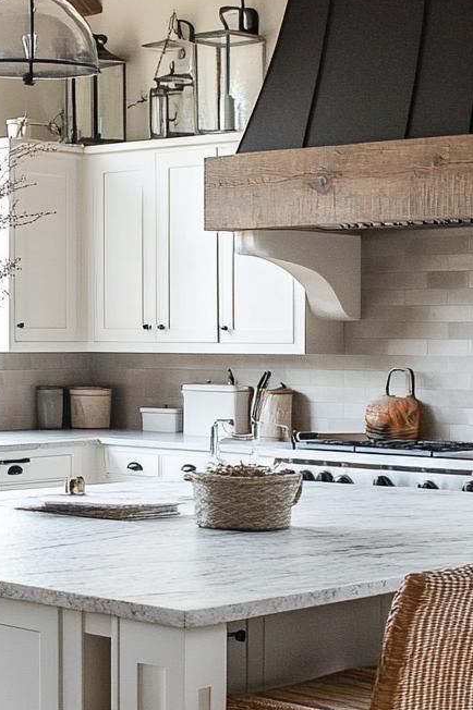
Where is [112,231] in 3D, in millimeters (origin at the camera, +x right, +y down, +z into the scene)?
(-584, -583, 7522)

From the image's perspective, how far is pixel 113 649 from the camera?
3.11 m

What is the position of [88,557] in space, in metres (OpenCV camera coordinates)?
(-0.34, 0.46, 3.62)

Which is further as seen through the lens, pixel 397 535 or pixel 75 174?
pixel 75 174

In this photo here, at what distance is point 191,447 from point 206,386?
475 millimetres

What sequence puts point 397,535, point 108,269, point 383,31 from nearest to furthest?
point 397,535 → point 383,31 → point 108,269

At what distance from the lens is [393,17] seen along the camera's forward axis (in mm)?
6343

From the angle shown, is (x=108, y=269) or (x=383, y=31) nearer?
(x=383, y=31)

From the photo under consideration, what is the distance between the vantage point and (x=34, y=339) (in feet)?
24.4

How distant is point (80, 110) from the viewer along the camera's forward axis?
7928 millimetres

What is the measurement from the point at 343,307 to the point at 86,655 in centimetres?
388

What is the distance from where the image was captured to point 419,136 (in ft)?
19.9

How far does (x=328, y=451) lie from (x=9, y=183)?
272cm

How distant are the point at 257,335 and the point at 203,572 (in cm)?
369

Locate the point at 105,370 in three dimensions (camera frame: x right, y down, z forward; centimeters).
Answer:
(-67, 8, 815)

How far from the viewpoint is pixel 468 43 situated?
6.09 m

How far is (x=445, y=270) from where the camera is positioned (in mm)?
6814

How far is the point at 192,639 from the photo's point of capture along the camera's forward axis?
301 cm

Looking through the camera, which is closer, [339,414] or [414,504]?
[414,504]

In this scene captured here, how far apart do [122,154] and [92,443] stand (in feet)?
4.47

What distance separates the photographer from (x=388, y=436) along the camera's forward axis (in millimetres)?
6753

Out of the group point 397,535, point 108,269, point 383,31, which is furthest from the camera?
point 108,269

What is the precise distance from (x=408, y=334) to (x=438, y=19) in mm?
1412
